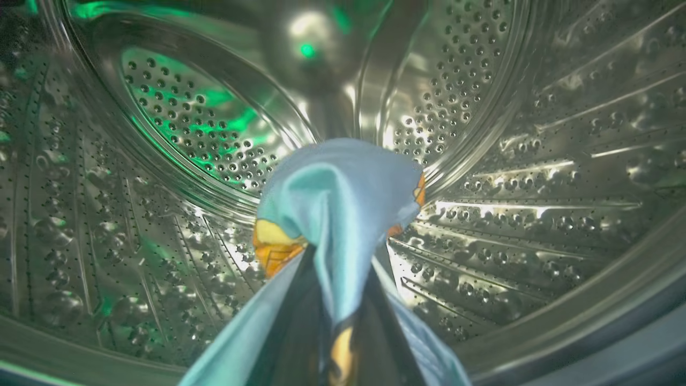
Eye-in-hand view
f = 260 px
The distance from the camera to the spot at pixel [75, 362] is 13.1 centimetres.
